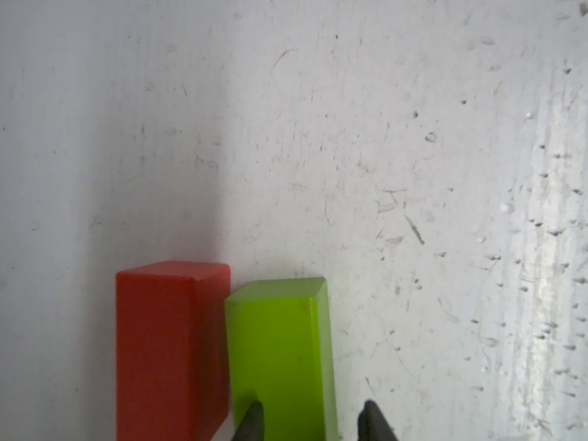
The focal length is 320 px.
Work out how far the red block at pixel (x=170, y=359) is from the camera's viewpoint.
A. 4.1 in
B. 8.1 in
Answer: A
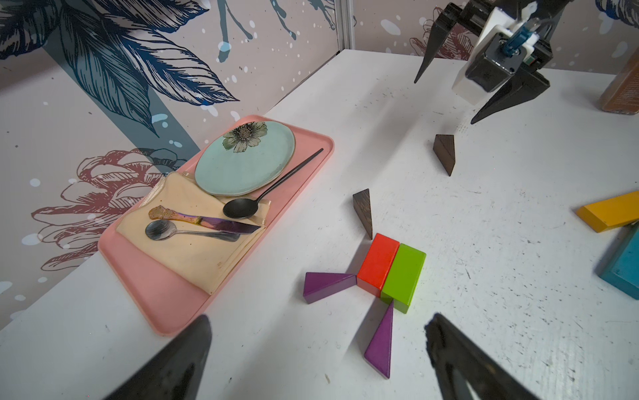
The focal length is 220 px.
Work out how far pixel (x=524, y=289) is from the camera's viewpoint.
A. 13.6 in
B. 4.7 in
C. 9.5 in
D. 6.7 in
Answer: C
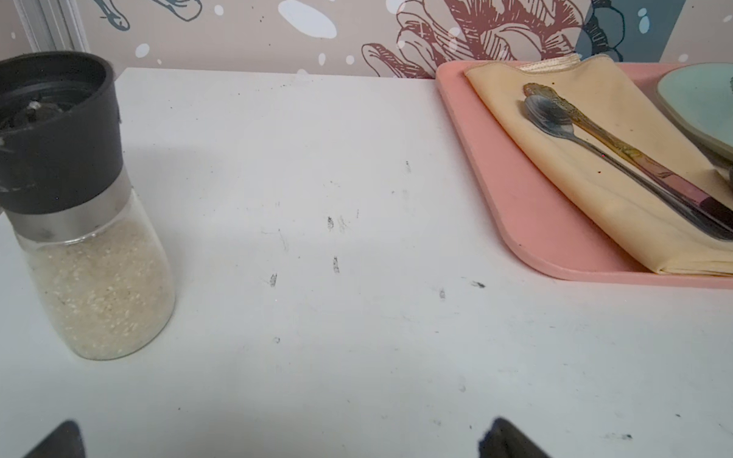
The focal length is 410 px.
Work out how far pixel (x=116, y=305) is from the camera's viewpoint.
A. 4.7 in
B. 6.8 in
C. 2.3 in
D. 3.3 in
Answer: B
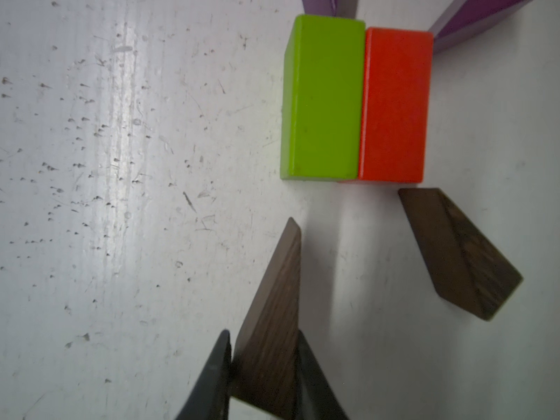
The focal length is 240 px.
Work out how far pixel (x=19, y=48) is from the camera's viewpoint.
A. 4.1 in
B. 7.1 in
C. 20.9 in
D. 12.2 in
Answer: A
